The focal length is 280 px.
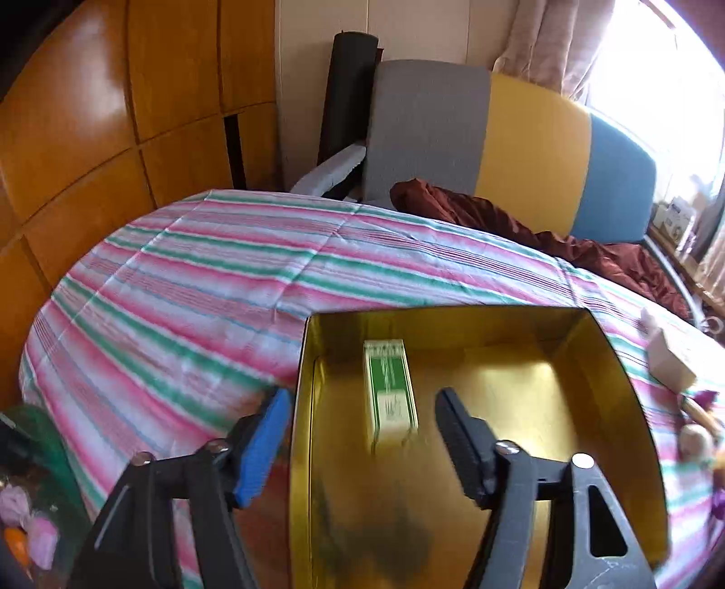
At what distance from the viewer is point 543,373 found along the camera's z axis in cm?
22.2

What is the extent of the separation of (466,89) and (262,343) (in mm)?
917

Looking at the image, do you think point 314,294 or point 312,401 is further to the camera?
point 314,294

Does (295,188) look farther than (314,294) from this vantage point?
Yes

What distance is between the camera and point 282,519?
144 mm

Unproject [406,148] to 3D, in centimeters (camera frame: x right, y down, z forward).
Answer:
(14.7, -53.6, 76.3)

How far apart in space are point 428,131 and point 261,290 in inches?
30.08

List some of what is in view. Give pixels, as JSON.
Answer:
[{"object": "gold-lined box", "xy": [603, 362]}]

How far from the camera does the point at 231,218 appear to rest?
41.1 centimetres

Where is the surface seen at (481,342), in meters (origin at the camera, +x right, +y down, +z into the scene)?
(0.112, 0.024, 0.241)

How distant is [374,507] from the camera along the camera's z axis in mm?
153

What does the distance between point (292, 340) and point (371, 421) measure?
11.5cm

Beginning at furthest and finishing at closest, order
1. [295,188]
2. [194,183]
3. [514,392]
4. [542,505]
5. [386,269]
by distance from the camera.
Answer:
[194,183]
[295,188]
[386,269]
[514,392]
[542,505]

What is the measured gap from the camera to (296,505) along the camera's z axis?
12.1cm

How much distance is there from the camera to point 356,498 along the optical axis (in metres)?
0.157

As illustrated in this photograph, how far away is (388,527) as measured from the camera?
0.143 m

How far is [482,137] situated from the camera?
668 mm

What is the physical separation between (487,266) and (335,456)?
29.0 cm
